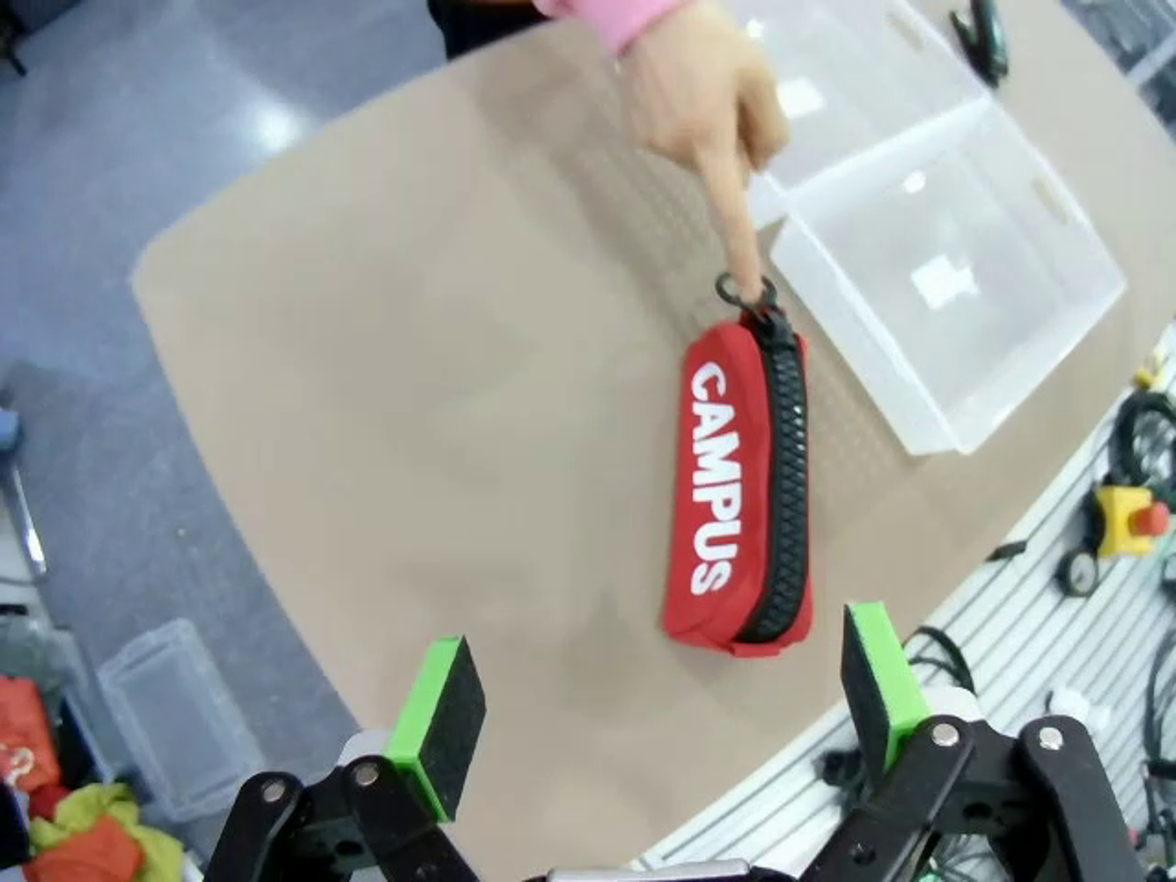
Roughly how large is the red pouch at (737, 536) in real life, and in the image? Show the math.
Physical size ≈ 19.8 cm
Opposite edges: (737, 322), (737, 655)
Apparent size = 655 - 322 = 333 px
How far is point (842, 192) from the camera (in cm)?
46.1
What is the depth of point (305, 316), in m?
0.45
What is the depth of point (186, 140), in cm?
144.2
